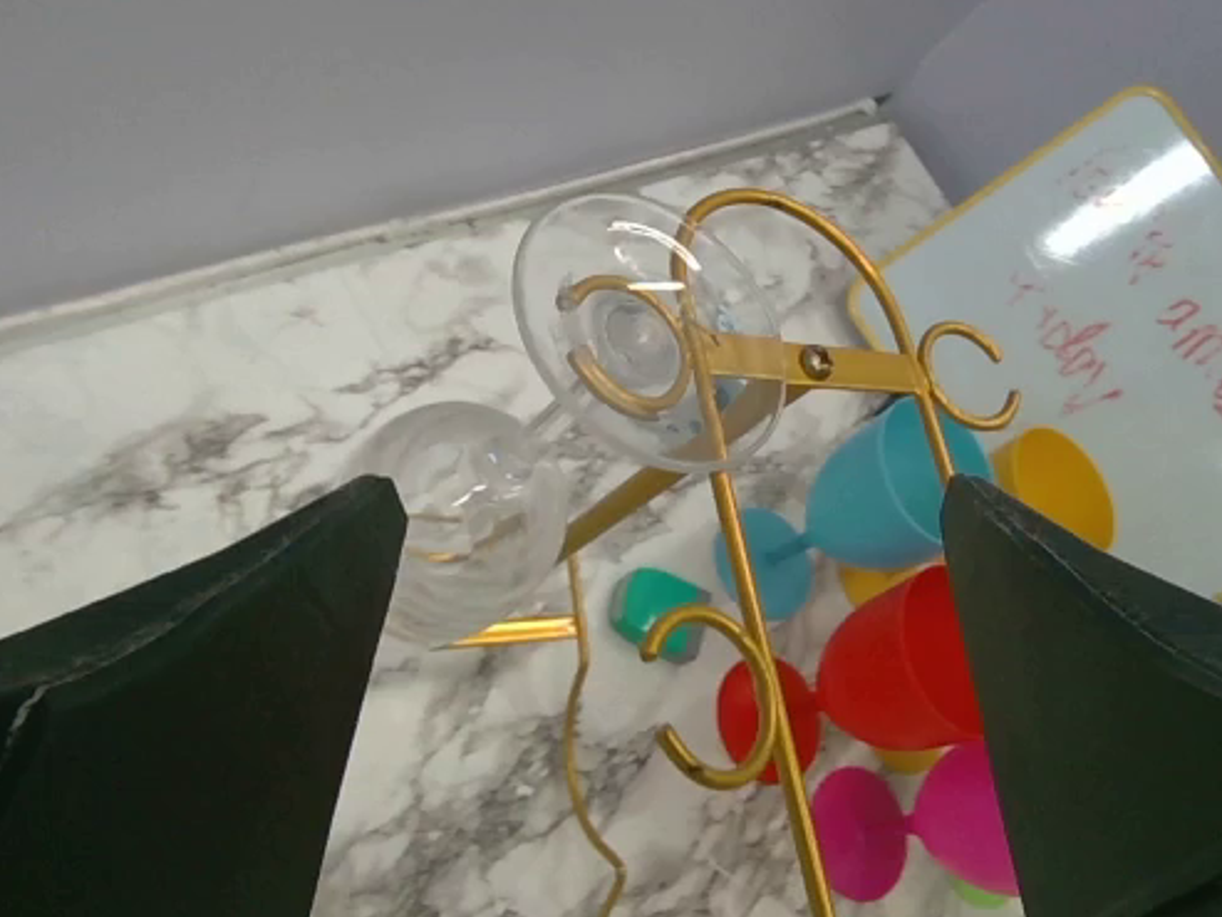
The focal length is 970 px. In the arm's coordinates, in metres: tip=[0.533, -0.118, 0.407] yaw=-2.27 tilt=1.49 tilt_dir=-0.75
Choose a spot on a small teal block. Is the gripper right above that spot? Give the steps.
Small teal block: pixel (648, 593)
Going straight down, the gripper lands at: (255, 844)
Gap right in the picture ≈ 0.174 m
Gap up in the picture ≈ 0.144 m
Picture right, in the arm's axes = (cos(yaw), sin(yaw)) = (cos(-2.27), sin(-2.27)) = (-0.644, -0.765)
Picture up, in the arm's axes = (-sin(yaw), cos(yaw)) = (0.765, -0.644)
Move = gap right × picture right + gap up × picture up = 0.174 × (-0.644, -0.765) + 0.144 × (0.765, -0.644) = (-0.002, -0.226) m
Target = tip + move = (0.533, -0.118) + (-0.002, -0.226) = (0.531, -0.344) m
Length of the move = √((-0.002)² + (-0.226)²) = 0.226 m
Lined up (within 0.02 m)? 0.226 ≥ 0.02, so no
